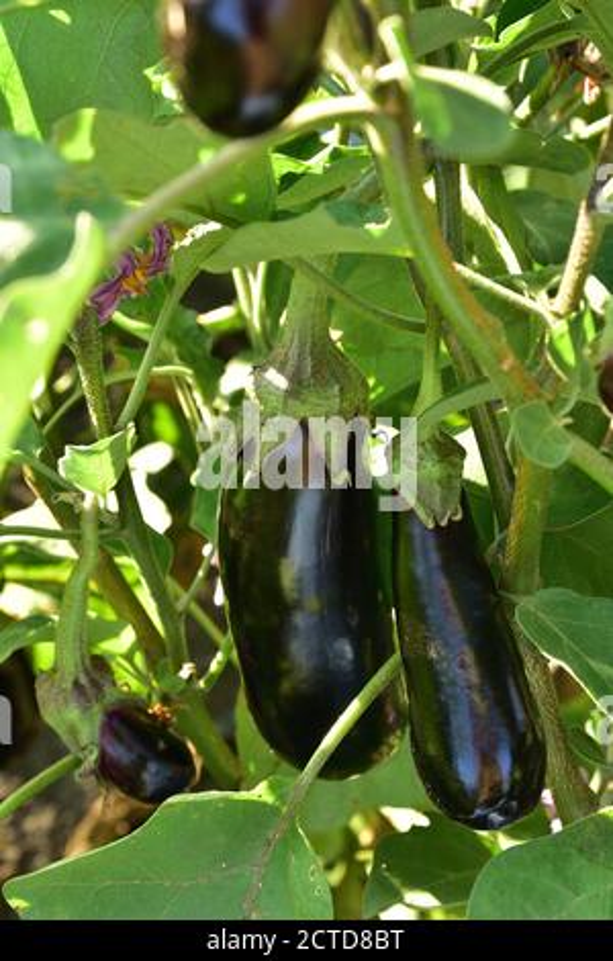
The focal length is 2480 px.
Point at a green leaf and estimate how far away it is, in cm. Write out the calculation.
Position in the image: (166, 160)
Endpoints: (60, 125), (272, 201)
Apparent size = √((272 - 60)² + (201 - 125)²) = 225 px
Real size ≈ 8.3 cm
Depth = focal length · real size / apparent size = 2480 · 8.3 / 225 = 91.5 cm
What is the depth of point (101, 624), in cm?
140.3
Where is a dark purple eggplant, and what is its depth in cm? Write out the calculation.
Position in the image: (309, 614)
Endpoints: (280, 450), (338, 773)
Apparent size = √((338 - 280)² + (773 - 450)²) = 328 px
Real size ≈ 15.0 cm
Depth = focal length · real size / apparent size = 2480 · 15.0 / 328 = 113.4 cm
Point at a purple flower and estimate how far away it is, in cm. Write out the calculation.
Position in the image: (133, 272)
Endpoints: (97, 313), (170, 232)
Apparent size = √((170 - 97)² + (313 - 232)²) = 109 px
Real size ≈ 5.5 cm
Depth = focal length · real size / apparent size = 2480 · 5.5 / 109 = 125.1 cm
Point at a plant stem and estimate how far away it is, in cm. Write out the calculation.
Position in the image: (148, 559)
Endpoints: (82, 317), (221, 784)
Apparent size = √((221 - 82)² + (784 - 317)²) = 487 px
Real size ≈ 24.9 cm
Depth = focal length · real size / apparent size = 2480 · 24.9 / 487 = 126.8 cm
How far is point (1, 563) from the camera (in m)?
1.467
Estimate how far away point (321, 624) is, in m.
1.127
